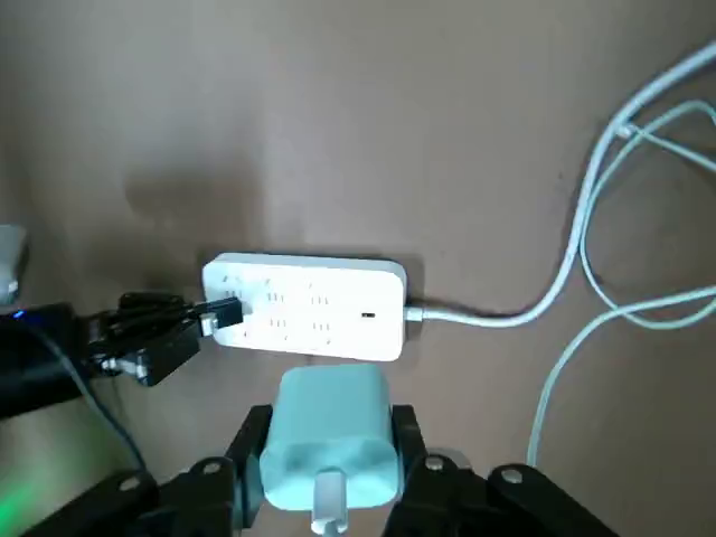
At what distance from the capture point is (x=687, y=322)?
362 mm

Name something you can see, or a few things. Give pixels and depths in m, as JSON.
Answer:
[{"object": "phone charger", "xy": [326, 436], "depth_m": 0.126}]

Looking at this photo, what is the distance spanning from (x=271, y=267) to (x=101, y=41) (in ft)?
0.78

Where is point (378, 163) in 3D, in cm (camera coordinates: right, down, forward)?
(1.6, -8.8, 35.8)

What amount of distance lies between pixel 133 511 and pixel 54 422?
574 mm

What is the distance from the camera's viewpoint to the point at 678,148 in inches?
12.46

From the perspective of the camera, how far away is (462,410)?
431 millimetres

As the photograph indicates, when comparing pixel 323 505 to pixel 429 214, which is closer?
pixel 323 505

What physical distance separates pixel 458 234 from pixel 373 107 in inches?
4.92

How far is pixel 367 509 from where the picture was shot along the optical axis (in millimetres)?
502

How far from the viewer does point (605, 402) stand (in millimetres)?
401

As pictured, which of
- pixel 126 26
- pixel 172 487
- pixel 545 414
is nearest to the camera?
pixel 172 487

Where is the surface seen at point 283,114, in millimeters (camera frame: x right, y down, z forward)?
(-63, -129, 357)

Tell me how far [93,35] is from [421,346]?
394 mm

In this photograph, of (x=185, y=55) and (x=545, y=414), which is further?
(x=545, y=414)

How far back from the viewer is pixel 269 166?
376 millimetres

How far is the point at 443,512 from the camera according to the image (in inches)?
3.27

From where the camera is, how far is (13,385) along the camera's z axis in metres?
0.29
